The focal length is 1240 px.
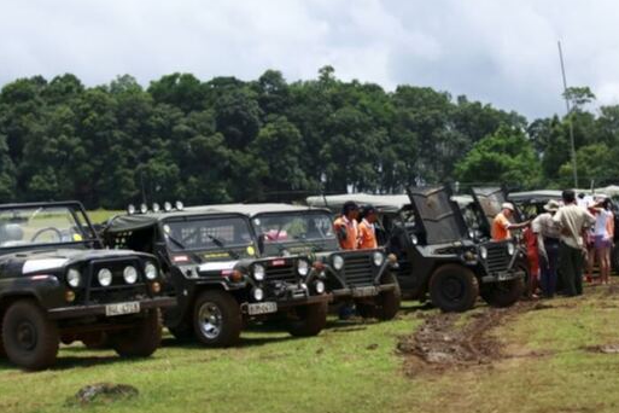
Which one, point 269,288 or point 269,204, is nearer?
point 269,288

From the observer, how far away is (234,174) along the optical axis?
72366mm

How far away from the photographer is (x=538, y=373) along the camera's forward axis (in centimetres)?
1105

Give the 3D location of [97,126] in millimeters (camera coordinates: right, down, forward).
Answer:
(-12958, -4903, 75866)

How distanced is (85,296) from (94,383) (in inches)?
70.9

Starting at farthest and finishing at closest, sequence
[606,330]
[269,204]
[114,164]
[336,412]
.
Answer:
1. [114,164]
2. [269,204]
3. [606,330]
4. [336,412]

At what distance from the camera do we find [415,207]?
781 inches

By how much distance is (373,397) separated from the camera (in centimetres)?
1015

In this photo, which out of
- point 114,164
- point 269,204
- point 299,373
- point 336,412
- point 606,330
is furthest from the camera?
point 114,164

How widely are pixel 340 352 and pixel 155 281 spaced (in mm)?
2215

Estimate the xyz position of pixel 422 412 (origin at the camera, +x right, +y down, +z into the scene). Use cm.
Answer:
(86, 157, 942)

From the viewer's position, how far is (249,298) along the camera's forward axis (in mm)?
15100

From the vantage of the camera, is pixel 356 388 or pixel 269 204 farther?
pixel 269 204

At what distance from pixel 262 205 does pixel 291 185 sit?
55551 millimetres

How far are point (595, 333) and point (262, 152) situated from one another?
6267 centimetres

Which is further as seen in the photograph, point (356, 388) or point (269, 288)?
point (269, 288)

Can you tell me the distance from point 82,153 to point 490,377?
63.2 meters

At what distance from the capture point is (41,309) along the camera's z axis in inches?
515

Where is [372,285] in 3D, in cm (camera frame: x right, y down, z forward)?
(85, 108, 1682)

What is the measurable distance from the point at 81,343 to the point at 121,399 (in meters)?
6.51

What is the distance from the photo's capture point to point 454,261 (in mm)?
19062

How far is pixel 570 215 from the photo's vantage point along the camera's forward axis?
20040 mm

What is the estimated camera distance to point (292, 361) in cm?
1280
